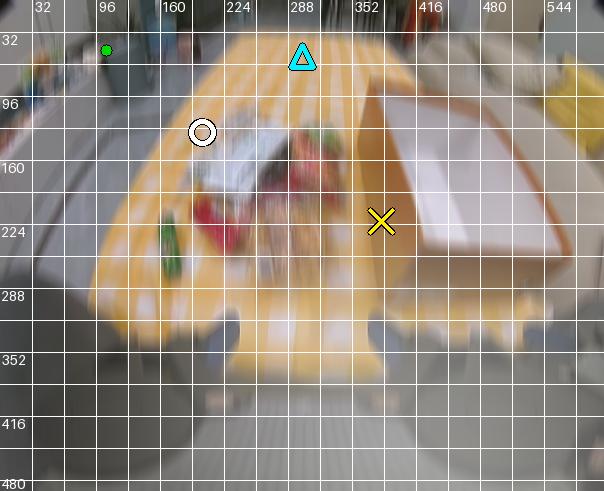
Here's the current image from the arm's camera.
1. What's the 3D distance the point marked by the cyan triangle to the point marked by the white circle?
Somewhere around 472 mm.
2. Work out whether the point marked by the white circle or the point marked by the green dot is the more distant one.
The point marked by the green dot is further away.
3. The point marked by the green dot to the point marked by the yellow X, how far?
They're about 1838 mm apart.
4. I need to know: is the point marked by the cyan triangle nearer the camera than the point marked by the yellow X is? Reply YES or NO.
NO.
